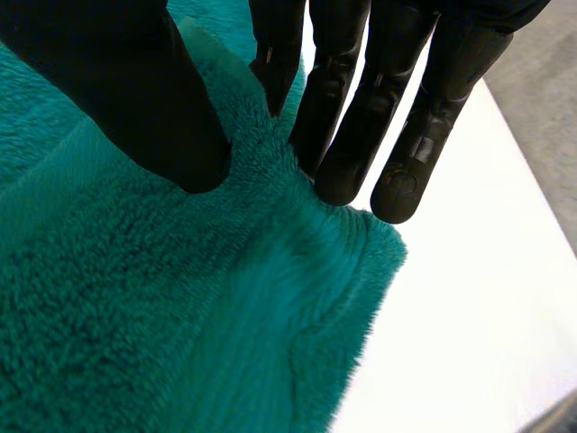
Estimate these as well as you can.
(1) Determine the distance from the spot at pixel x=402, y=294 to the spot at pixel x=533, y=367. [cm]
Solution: Approximately 16.5 centimetres.
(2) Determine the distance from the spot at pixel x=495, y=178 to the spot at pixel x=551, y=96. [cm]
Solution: Approximately 22.8 centimetres.
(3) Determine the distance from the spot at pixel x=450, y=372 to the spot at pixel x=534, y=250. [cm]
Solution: Approximately 26.7 centimetres.
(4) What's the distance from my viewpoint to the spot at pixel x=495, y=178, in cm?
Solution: 42.3 centimetres or so.
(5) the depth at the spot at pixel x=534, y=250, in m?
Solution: The depth is 0.409 metres.
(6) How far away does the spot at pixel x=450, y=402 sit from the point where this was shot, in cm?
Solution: Depth: 21.4 centimetres.
